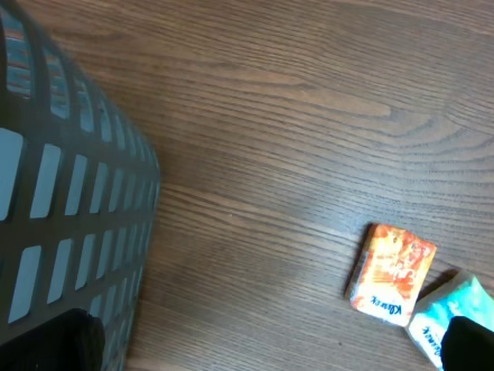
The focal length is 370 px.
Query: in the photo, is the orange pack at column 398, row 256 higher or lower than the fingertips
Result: Higher.
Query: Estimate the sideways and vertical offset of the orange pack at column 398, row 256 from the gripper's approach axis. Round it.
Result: Right 11 cm and down 10 cm.
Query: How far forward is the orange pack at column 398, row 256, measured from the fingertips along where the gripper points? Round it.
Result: 19 cm.
